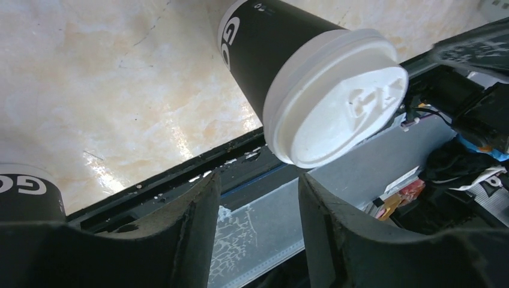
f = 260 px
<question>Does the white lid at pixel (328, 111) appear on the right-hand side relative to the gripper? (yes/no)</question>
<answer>yes</answer>
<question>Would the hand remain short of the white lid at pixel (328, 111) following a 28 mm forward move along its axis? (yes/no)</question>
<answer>no</answer>
